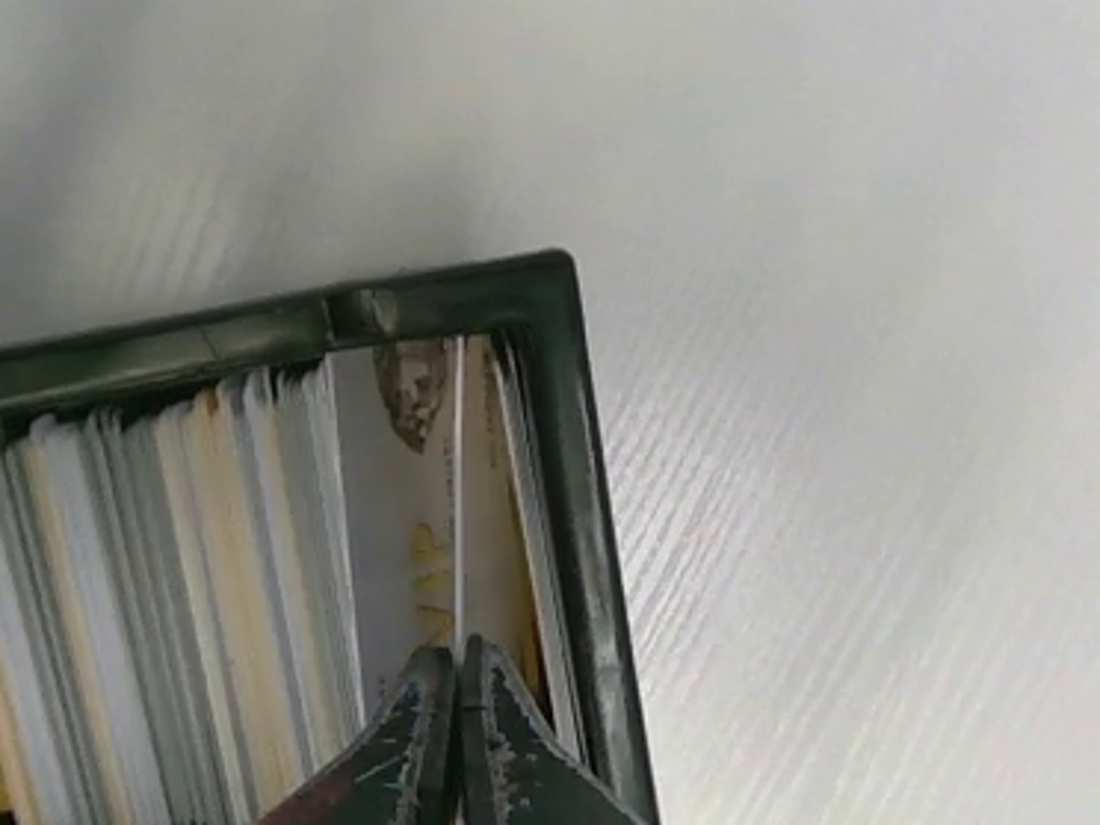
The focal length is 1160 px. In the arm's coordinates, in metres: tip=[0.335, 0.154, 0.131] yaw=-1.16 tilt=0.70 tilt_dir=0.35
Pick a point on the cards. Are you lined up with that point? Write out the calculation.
Cards: at (152, 607)
Going straight down, the gripper lands at: (447, 554)
Offset right in the image: about -0.056 m
Offset up in the image: about -0.011 m
Image right, in the arm's axes = (cos(yaw), sin(yaw)) = (cos(-1.16), sin(-1.16)) = (0.399, -0.917)
Image up, in the arm's axes = (-sin(yaw), cos(yaw)) = (0.917, 0.399)
Move = offset right * image right + offset up * image up = -0.056 * (0.399, -0.917) + (-0.011) * (0.917, 0.399) = (-0.032, 0.047) m
Goal = tip + move = (0.335, 0.154) + (-0.032, 0.047) = (0.303, 0.201) m
Length of the move = sqrt((-0.032)^2 + 0.047^2) = 0.057 m
Lined up (within 0.02 m)? 0.057 >= 0.02, so no
